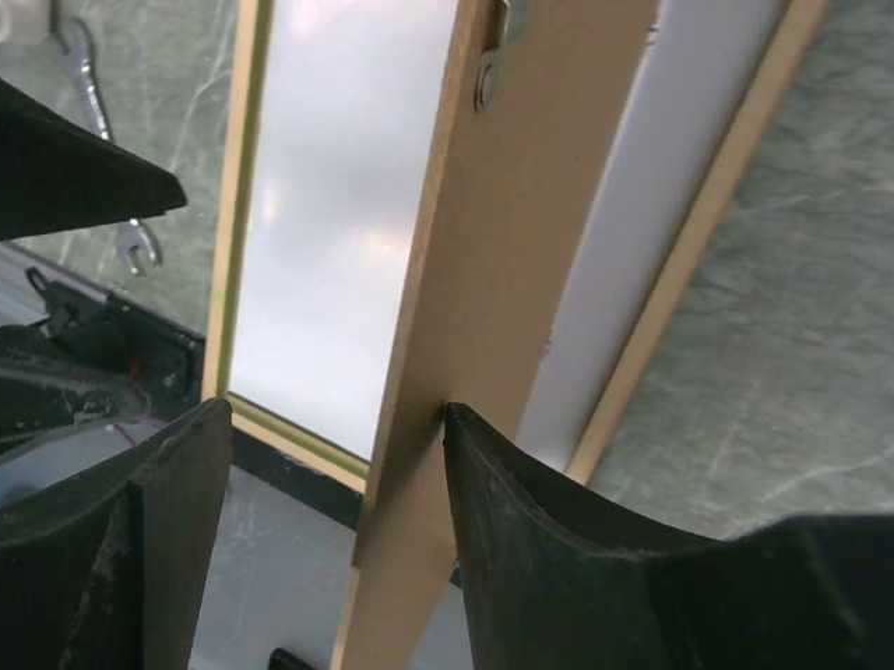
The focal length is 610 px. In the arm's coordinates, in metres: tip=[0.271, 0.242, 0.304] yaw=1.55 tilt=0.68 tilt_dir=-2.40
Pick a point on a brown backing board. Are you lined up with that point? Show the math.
Brown backing board: pixel (518, 154)
Going straight down, the gripper lands at: (577, 207)
Gap right in the picture: about 0.029 m, ignoring height (the point only appears left of the landing spot because of the viewpoint)
Gap up in the picture: about 0.059 m
Picture right, in the arm's axes = (cos(yaw), sin(yaw)) = (cos(1.55), sin(1.55)) = (0.021, 1.000)
Picture up, in the arm's axes = (-sin(yaw), cos(yaw)) = (-1.000, 0.021)
Move = gap right * picture right + gap up * picture up = 0.029 * (0.021, 1.000) + 0.059 * (-1.000, 0.021) = (-0.058, 0.030) m
New position = tip + move = (0.271, 0.242) + (-0.058, 0.030) = (0.213, 0.272) m
Length of the move = sqrt((-0.058)^2 + 0.030^2) = 0.065 m
Lined up (within 0.02 m)? 0.065 >= 0.02, so no
